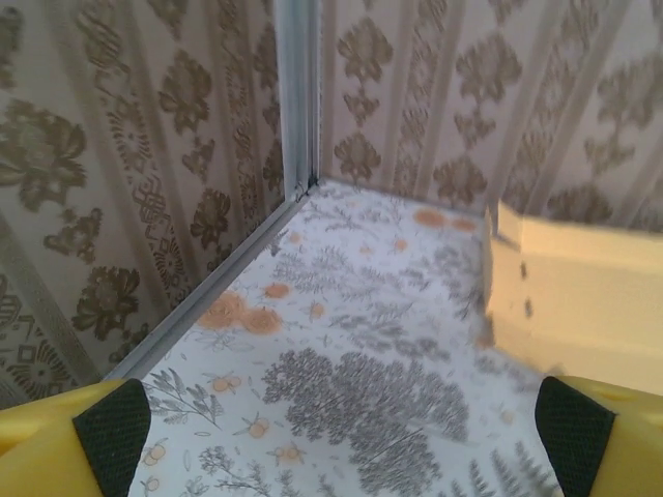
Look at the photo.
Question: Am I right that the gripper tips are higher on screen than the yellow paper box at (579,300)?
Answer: No.

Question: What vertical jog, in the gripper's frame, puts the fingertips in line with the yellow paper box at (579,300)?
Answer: 13.7 cm down.

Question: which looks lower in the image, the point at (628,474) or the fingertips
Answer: The point at (628,474).

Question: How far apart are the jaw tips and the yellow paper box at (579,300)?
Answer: Roughly 36.6 cm.

